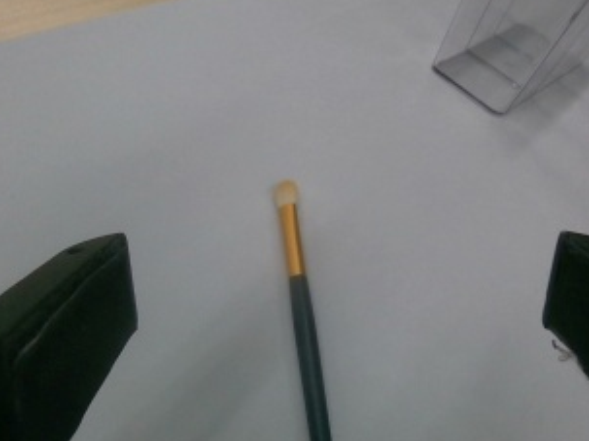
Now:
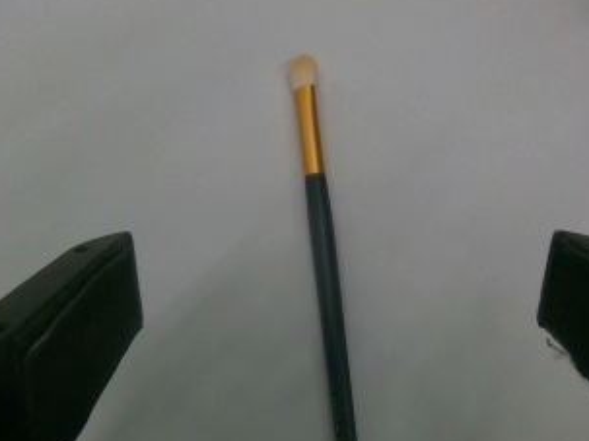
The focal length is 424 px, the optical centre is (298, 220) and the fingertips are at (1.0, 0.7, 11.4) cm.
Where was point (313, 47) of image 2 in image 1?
[295, 175]
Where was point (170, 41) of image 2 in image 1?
[174, 168]
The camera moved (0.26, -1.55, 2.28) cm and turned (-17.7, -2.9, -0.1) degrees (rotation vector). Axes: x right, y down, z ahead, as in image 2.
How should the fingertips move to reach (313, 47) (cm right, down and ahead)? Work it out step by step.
Match in image 1: (295, 175)
Lens distortion: small, but the point shifts too little to triangulate reliably
Depth ≈ 16.8 cm
Right of the camera = (x - centre x) × depth / focal length = (313 - 298) × 16.8 / 424 = 0.6 cm
Down from the camera = (y - centre y) × depth / focal length = (47 - 220) × 16.8 / 424 = -6.9 cm
From the fingertips = (right, down, depth) - fingertips = (0.6, -6.9, 16.8) - (1.0, 0.7, 11.4) = (-0.4, -7.6, 5.4) cm
Between the fingers? no
